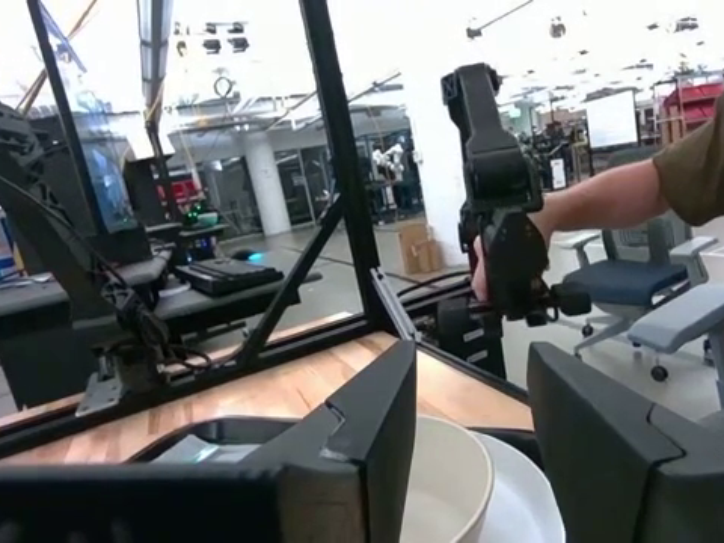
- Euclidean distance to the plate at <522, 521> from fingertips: 28.8 centimetres
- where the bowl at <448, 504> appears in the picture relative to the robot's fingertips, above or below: below
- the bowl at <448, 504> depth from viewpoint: 35.8 centimetres
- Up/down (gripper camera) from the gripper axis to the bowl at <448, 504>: down
